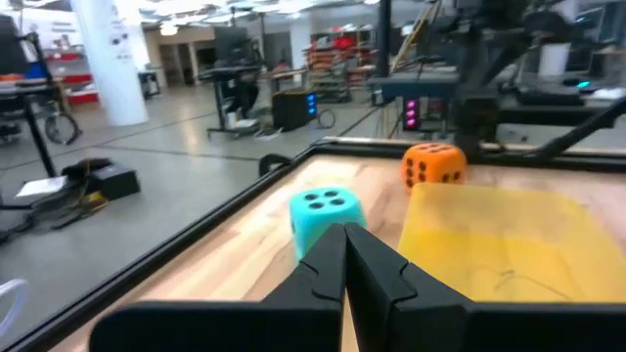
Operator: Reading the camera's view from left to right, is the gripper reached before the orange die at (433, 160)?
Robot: Yes.
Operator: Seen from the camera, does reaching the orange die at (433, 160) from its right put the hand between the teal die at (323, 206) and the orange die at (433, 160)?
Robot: No.
